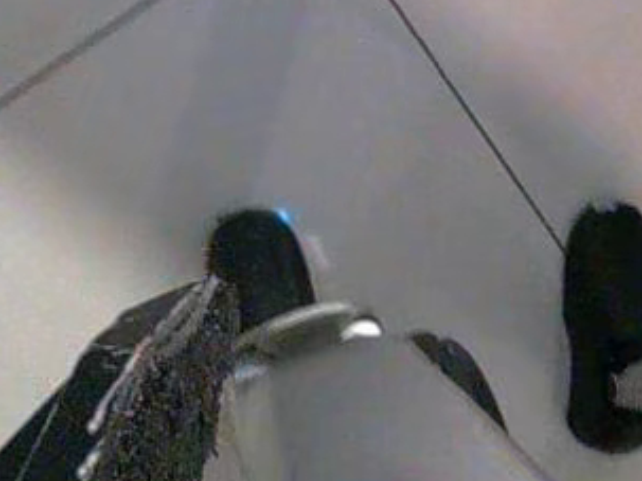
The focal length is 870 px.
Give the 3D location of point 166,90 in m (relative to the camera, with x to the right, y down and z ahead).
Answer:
(-0.112, -0.110, 0.627)

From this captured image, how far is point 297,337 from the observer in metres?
0.343

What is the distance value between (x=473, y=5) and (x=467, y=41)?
28 millimetres

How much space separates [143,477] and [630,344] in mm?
618

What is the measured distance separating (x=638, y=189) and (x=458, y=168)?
0.154 m

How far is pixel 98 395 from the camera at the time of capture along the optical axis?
0.287 feet

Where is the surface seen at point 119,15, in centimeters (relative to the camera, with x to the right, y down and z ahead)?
(-14.4, -16.2, 61.6)

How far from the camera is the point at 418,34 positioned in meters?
0.653

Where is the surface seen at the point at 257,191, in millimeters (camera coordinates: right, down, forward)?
(-47, -37, 644)

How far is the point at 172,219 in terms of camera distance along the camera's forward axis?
637 mm

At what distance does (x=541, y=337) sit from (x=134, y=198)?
334 mm

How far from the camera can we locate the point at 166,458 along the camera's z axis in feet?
0.321

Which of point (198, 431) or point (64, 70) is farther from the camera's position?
point (64, 70)

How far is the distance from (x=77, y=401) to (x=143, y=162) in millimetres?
558

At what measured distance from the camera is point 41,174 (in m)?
0.618

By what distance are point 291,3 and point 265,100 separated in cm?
7.5

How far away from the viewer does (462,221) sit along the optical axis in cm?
67.2

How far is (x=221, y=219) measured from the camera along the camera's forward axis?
2.104ft

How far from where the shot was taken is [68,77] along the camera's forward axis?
61.5 cm

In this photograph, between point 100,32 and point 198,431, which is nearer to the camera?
point 198,431
